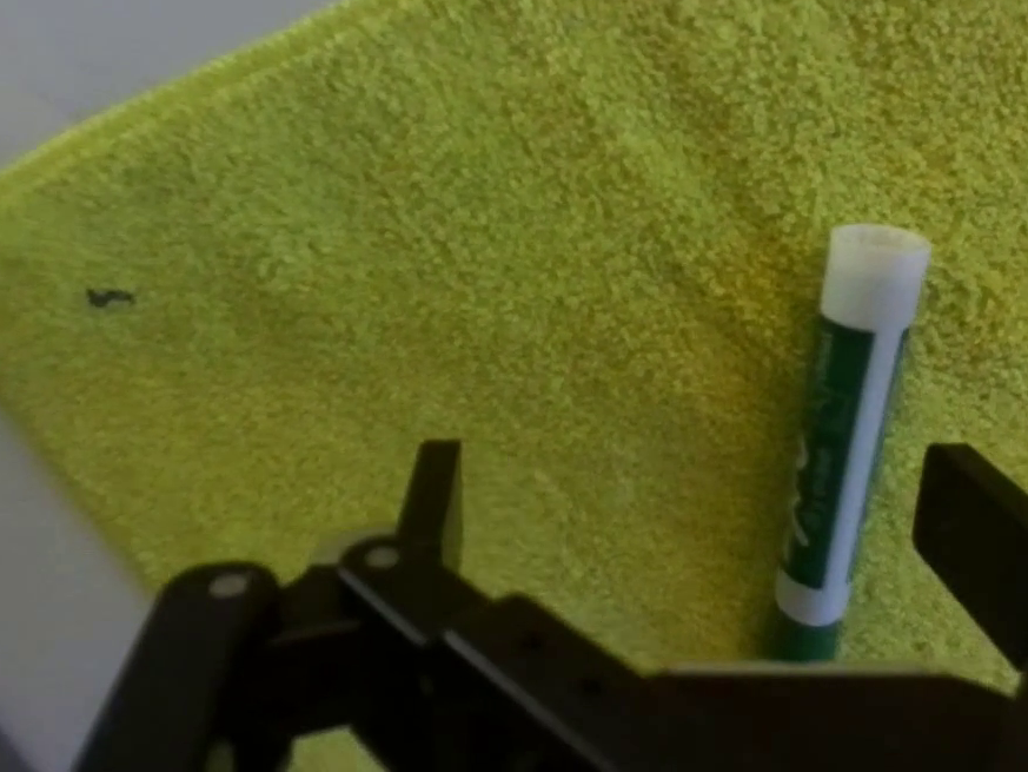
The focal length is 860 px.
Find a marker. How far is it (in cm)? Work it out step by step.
Location: (844, 441)
Opposite edges: (801, 437), (882, 451)
Apparent span = sqrt((882 - 801)^2 + (451 - 437)^2) = 82 px
Actual span: about 1.7 cm
Depth = focal length * actual span / apparent span = 860 * 1.7 / 82 = 17.8 cm
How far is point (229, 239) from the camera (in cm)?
19.5
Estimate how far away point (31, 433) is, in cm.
22.4
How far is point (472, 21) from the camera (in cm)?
17.3
